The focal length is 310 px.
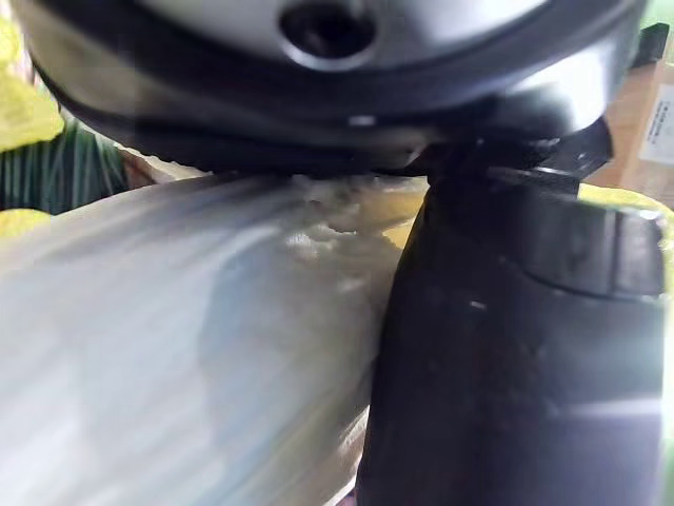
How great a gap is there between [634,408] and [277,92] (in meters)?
0.069

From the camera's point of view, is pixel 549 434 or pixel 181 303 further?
pixel 181 303

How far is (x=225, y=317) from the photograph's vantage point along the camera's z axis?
0.228 ft

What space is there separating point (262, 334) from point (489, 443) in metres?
0.047

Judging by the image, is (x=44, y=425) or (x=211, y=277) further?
(x=211, y=277)

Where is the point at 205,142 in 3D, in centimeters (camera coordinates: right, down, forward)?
(-3.1, -2.7, 6.8)

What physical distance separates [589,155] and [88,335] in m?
0.102

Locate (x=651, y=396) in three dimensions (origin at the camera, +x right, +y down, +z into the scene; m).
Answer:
(0.038, 0.016, 0.039)

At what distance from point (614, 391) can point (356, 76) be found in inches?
2.31

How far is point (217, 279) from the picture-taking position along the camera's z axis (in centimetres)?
7.2

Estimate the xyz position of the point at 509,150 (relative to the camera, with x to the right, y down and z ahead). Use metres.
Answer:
(0.031, -0.024, 0.062)

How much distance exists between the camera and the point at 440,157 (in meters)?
0.068

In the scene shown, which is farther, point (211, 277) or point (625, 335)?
point (211, 277)

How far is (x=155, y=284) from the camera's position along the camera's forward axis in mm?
70

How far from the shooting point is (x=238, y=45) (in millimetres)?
44

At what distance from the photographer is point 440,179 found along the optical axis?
0.214 feet

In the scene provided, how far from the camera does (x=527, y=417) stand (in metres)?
0.046

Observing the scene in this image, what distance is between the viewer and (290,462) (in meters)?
0.066

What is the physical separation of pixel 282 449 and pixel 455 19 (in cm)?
7.8

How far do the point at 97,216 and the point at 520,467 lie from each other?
0.098 m

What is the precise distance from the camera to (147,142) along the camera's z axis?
0.232 feet
